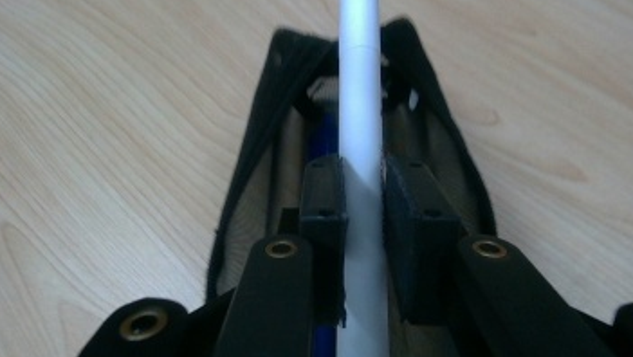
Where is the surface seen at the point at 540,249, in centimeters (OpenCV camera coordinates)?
(10.7, 3.4, 18.4)

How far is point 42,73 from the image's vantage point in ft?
0.81

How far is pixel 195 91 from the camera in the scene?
233mm

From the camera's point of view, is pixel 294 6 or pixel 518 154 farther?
pixel 294 6

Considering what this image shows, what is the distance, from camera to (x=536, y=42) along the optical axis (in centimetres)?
22.5

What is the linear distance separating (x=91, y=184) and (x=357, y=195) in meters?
0.18

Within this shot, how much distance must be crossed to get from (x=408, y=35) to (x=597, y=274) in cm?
14.0

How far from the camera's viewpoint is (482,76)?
220 millimetres

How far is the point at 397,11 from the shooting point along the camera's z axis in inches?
9.51

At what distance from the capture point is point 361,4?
117 mm

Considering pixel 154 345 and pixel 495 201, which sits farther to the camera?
pixel 495 201

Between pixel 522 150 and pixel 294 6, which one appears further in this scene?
pixel 294 6

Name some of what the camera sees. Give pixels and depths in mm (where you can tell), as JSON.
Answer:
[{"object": "blue pen", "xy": [327, 141], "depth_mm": 212}, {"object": "open pencil case", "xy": [258, 161]}, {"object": "white pen", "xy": [361, 136], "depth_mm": 102}]

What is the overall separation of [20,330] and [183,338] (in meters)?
0.19

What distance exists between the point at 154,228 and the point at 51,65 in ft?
0.45

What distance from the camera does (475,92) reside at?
21.7cm

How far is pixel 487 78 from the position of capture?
21.9cm

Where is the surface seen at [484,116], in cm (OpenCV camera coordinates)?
(9.2, -3.4, 21.1)
